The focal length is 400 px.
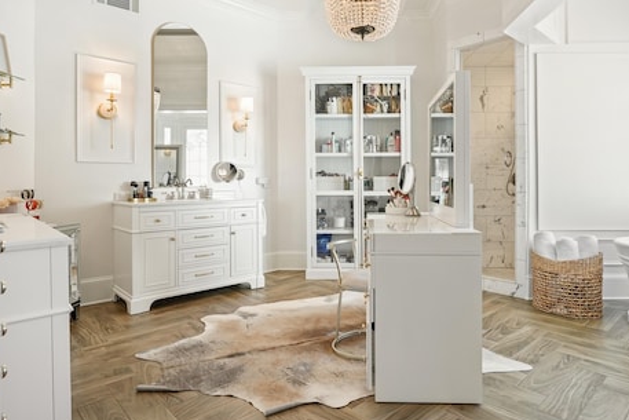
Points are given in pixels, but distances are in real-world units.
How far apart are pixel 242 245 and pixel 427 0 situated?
3641 millimetres

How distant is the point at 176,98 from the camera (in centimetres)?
433

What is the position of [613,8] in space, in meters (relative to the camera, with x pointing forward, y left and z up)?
(3.52, -2.90, 1.95)

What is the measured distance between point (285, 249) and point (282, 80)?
7.28 ft

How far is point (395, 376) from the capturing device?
213cm

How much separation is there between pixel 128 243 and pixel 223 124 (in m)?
1.72

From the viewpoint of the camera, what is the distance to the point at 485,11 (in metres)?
3.96

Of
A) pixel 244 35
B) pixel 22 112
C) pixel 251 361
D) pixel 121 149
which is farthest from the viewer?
pixel 244 35

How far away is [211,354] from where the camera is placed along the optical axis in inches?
109

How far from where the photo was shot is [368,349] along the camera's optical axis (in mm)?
2228

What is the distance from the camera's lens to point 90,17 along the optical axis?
3.76 meters

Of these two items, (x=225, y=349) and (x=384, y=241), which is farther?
(x=225, y=349)

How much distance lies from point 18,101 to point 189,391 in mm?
2730

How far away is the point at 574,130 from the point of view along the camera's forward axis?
12.1 ft

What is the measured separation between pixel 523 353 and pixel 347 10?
2660mm

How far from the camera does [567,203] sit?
3752 millimetres

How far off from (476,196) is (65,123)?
15.6 ft

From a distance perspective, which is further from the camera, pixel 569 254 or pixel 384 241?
pixel 569 254

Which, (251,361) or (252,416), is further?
(251,361)

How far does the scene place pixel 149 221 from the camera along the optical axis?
146 inches

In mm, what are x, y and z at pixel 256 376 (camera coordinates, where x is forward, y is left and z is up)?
(2452, 334, -980)

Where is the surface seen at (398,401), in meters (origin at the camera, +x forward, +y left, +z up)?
(2.14, -0.45, -1.00)

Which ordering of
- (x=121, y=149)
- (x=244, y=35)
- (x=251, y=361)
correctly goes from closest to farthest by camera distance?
1. (x=251, y=361)
2. (x=121, y=149)
3. (x=244, y=35)
